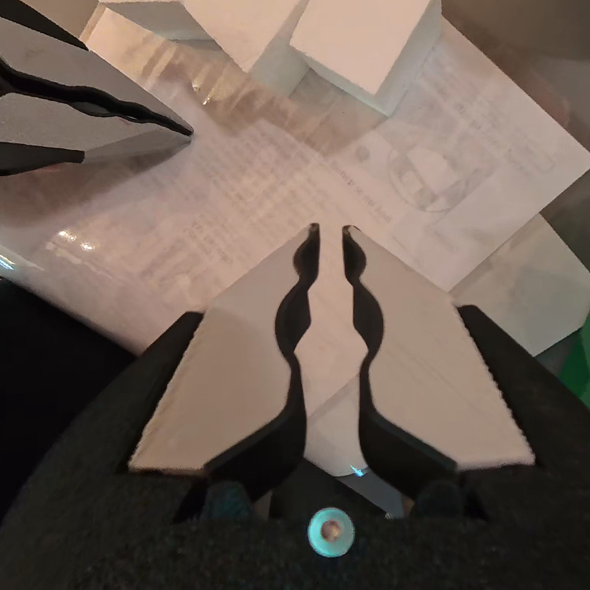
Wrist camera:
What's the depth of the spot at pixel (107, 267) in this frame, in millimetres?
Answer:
About 287 millimetres.
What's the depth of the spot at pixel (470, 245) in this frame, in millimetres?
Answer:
About 212 millimetres.
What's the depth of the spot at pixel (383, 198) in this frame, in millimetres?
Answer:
About 224 millimetres.
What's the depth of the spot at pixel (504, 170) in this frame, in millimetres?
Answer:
About 198 millimetres.
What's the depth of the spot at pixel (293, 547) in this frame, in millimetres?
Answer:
About 52 millimetres.
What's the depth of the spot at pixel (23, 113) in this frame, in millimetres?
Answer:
About 207 millimetres.
